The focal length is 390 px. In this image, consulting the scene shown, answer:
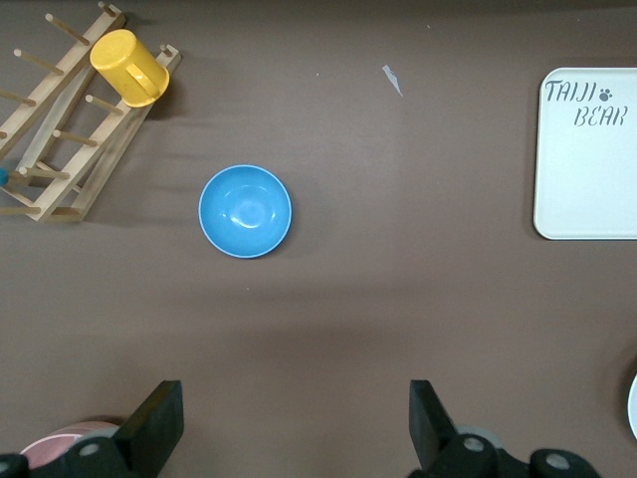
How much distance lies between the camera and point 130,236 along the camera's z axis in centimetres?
61.0

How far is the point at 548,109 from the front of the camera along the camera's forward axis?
596 mm

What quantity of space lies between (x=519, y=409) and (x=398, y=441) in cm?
20.9

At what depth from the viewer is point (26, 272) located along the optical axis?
61.5 centimetres

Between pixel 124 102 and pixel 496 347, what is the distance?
681 millimetres

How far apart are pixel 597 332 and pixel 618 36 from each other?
466 millimetres

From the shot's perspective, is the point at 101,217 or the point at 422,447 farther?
the point at 101,217

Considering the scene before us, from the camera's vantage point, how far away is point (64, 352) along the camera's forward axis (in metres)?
0.63

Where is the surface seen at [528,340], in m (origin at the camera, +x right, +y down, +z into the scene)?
(0.340, 0.159, 0.631)

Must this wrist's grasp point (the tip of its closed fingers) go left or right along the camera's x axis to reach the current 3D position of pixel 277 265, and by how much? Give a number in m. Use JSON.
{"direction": "left", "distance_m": 0.061}

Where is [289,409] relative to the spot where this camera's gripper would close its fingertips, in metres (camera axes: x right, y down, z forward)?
(-0.044, 0.214, 0.475)

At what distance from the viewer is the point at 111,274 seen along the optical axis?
616mm

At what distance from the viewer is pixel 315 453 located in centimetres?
64.6

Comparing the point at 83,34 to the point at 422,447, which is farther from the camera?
the point at 83,34

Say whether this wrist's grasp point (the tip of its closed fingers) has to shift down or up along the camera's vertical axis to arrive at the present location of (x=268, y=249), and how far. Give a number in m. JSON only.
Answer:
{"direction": "up", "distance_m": 0.053}

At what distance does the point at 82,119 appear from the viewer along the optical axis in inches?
23.41

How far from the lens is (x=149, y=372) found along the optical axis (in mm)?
631

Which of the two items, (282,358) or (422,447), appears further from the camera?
(282,358)

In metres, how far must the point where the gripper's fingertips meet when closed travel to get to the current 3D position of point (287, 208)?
0.42

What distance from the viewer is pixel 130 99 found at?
526mm

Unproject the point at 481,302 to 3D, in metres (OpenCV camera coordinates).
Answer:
(0.259, 0.096, 0.625)

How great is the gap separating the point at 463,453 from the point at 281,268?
1.727 feet

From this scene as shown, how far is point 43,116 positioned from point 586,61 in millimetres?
841

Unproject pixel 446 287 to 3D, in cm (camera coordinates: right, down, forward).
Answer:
(20.1, 7.1, 62.2)

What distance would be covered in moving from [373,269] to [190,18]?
1.565 feet
